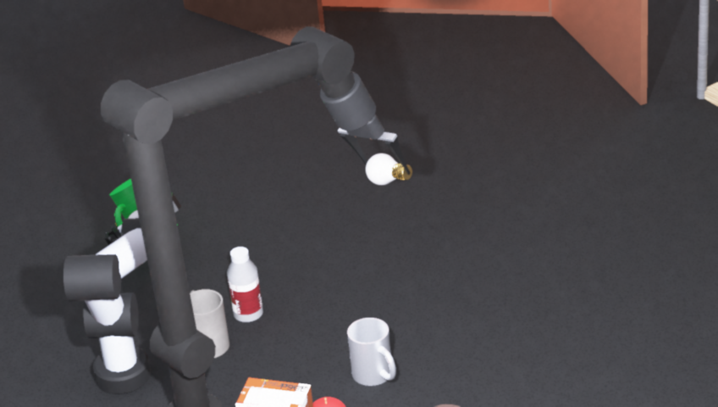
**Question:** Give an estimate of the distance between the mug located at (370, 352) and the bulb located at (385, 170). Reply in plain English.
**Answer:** I'd say 1.0 ft.

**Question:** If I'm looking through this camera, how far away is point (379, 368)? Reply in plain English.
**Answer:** Around 10.0 ft.

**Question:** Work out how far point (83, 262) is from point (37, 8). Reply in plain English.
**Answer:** Somewhere around 4.8 ft.

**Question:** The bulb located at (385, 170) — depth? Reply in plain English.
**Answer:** Its depth is about 10.2 ft.

